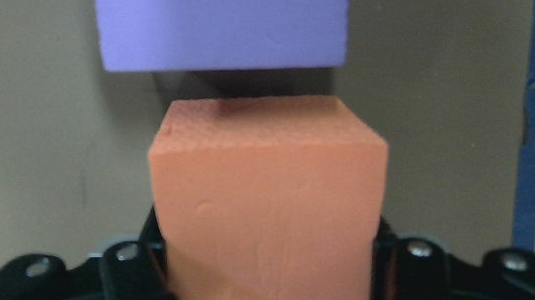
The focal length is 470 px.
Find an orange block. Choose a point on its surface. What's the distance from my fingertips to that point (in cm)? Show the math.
Where the fingertips would meet: pixel (260, 206), depth ≈ 15.9 cm
Orange block: pixel (268, 184), depth ≈ 11.2 cm
Ahead = object depth - fingertip depth = 11.2 - 15.9 = -4.7 cm
Right of the fingertips ≈ -0.1 cm
Down from the fingertips ≈ -1.7 cm
Straight-line distance = √(ahead² + right² + down²) = √((-4.7)² + (-0.1)² + (-1.7)²) = 5.0 cm
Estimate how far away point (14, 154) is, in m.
0.187
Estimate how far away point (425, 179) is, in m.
0.189
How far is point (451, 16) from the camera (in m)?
0.173
